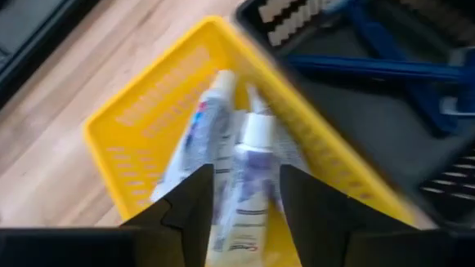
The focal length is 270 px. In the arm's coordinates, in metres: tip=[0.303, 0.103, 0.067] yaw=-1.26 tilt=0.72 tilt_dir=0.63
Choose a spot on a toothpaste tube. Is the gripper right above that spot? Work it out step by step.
Toothpaste tube: pixel (238, 187)
Going straight down, the gripper lands at: (262, 189)
Offset right in the image ≈ -0.013 m
Offset up in the image ≈ 0.001 m
Image right, in the arm's axes = (cos(yaw), sin(yaw)) = (cos(-1.26), sin(-1.26)) = (0.306, -0.952)
Image up, in the arm's axes = (-sin(yaw), cos(yaw)) = (0.952, 0.306)
Move = offset right · image right + offset up · image up = -0.013 · (0.306, -0.952) + 0.001 · (0.952, 0.306) = (-0.003, 0.013) m
Goal = tip + move = (0.303, 0.103) + (-0.003, 0.013) = (0.300, 0.116) m
Length of the move = √((-0.003)² + 0.013²) = 0.013 m
Lined up (within 0.02 m)? 0.013 < 0.02, so yes
